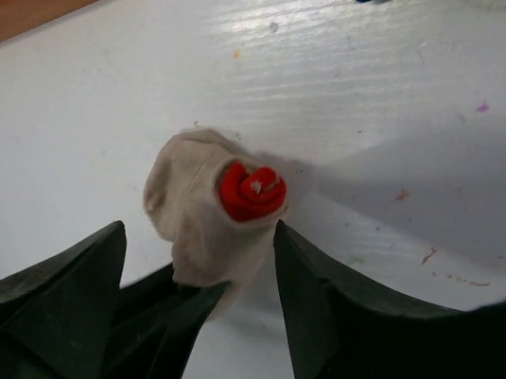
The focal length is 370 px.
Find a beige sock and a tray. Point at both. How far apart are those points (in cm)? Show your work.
Beige sock: pixel (204, 218), depth ≈ 16.3 cm
Tray: pixel (25, 0), depth ≈ 18.2 cm
Offset in the image plane ≈ 13.8 cm
Depth offset = 18.2 − 16.3 = 1.9 cm
Total distance = √(offset in the image plane² + depth offset²) = √(13.8² + 1.9²) = 13.9 cm
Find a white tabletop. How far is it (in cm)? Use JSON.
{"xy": [356, 105], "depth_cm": 14.6}
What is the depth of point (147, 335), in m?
0.158
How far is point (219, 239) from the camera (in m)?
0.165
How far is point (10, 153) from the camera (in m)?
0.343
